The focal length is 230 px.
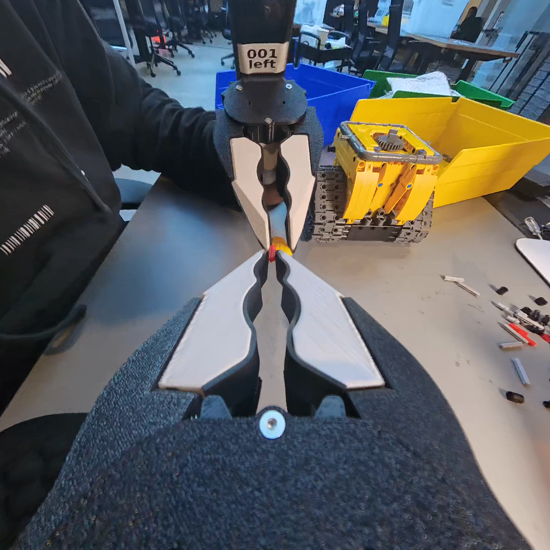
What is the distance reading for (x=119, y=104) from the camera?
0.310 metres

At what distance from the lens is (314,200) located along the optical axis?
270 millimetres

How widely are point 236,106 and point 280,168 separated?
0.062 m

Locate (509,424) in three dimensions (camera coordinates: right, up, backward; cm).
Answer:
(18.6, -11.9, -18.3)

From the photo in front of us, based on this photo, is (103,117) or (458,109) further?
(458,109)

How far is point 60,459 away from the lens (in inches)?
5.24

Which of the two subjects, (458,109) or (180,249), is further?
(458,109)

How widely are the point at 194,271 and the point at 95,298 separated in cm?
9.4

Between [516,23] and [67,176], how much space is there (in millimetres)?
6773

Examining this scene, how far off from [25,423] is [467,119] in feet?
2.565

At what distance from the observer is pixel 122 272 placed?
247 millimetres

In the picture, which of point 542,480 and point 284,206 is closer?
point 542,480

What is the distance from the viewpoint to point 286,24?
16.0 cm

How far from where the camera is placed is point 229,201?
1.110 ft

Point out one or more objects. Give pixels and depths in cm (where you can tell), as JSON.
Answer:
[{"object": "red pin", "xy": [271, 256]}, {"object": "yellow tracked model", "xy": [383, 184], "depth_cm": 25.1}]

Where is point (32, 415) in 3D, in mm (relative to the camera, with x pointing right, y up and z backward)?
(-169, -98, -161)

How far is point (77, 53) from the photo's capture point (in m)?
0.257

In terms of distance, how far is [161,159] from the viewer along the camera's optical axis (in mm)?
349
